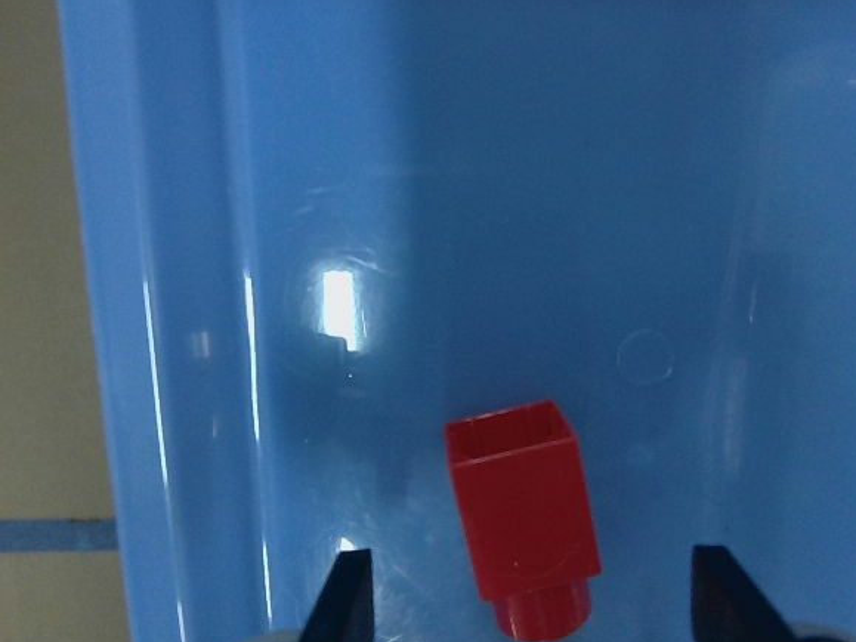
To point right at the red block @ [518, 472], I need to shift 0 centimeters to the left and 2 centimeters up.
